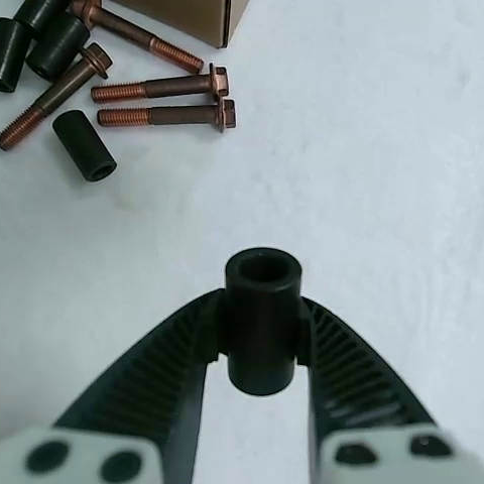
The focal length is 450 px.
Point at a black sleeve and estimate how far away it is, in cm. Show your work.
Position in the image: (262, 320)
Endpoints: (258, 248), (266, 395)
Apparent size = √((266 - 258)² + (395 - 248)²) = 147 px
Actual size ≈ 4.4 cm
Distance = focal length × actual size / apparent size = 450 × 4.4 / 147 = 13.5 cm
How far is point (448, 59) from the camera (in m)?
0.29
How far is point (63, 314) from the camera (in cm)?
23.4
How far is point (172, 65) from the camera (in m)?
0.26
